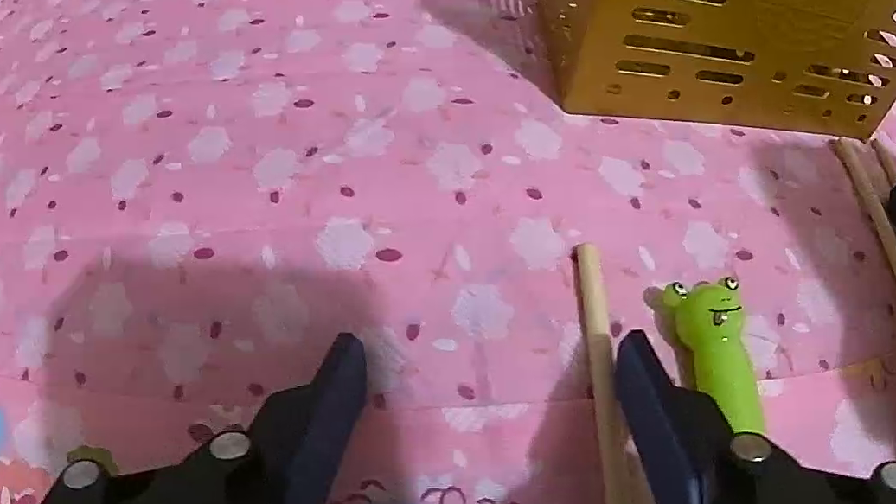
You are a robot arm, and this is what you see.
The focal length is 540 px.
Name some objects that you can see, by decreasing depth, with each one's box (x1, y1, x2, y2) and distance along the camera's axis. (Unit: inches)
- gray metal object: [730, 432, 772, 463], 2.9 in
- gray metal object: [208, 430, 251, 461], 2.9 in
- gray metal object: [62, 460, 102, 490], 2.3 in

